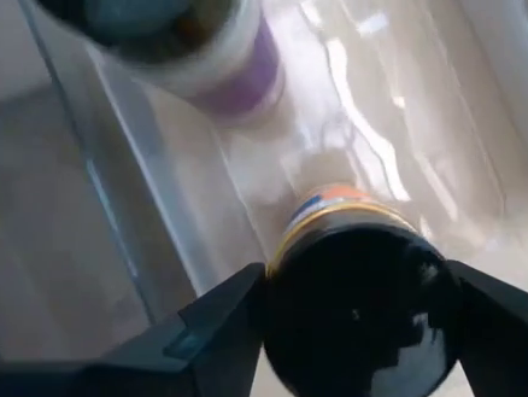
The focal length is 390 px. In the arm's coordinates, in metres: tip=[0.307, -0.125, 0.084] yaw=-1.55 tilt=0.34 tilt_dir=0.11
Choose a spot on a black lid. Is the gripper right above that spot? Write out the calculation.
Black lid: at (358, 316)
Where the gripper would land: (347, 285)
Offset right in the image ≈ 0.000 m
Offset up in the image ≈ -0.002 m
Image right, in the arm's axes = (cos(yaw), sin(yaw)) = (cos(-1.55), sin(-1.55)) = (0.021, -1.000)
Image up, in the arm's axes = (-sin(yaw), cos(yaw)) = (1.000, 0.021)
Move = offset right · image right + offset up · image up = 0.000 · (0.021, -1.000) + (-0.002) · (1.000, 0.021) = (-0.002, 0.000) m
Target = tip + move = (0.307, -0.125) + (-0.002, 0.000) = (0.305, -0.125) m
Distance to move = √((-0.002)² + 0.000²) = 0.002 m
Lined up (within 0.02 m)? 0.002 < 0.02, so yes
